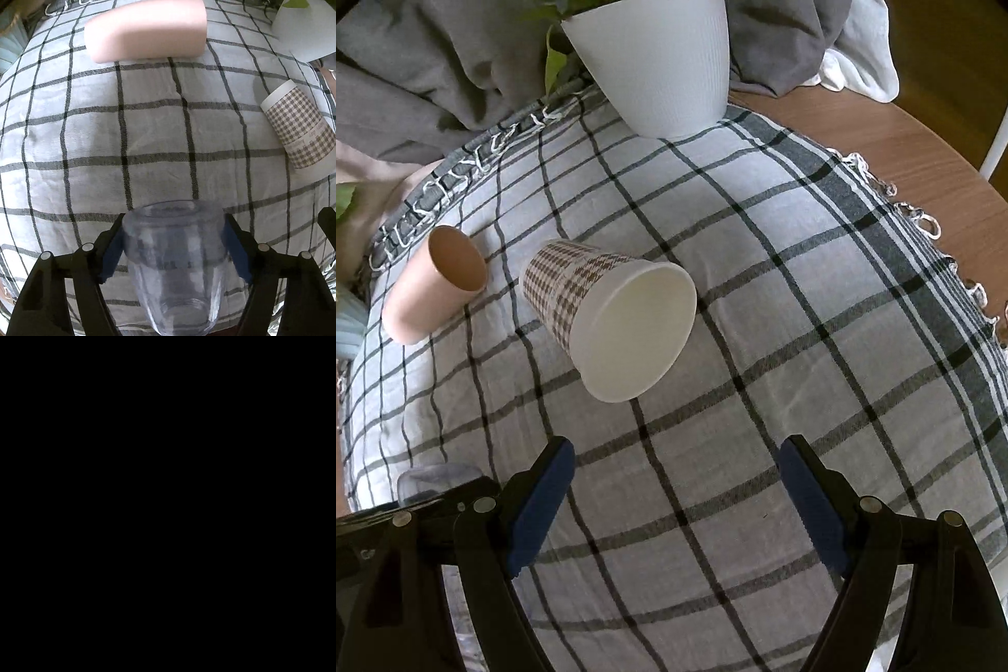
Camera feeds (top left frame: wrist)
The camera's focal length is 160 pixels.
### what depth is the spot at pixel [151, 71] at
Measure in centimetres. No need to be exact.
About 14 cm

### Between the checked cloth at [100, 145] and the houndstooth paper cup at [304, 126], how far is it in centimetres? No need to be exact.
About 18 cm

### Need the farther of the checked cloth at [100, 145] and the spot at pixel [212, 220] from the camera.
The checked cloth at [100, 145]

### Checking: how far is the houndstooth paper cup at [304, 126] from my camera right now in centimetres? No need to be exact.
About 10 cm

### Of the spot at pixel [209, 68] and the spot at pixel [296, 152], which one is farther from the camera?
The spot at pixel [209, 68]

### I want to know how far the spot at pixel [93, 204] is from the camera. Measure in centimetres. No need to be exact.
About 13 cm

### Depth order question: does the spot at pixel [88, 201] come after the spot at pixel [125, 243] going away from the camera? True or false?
True

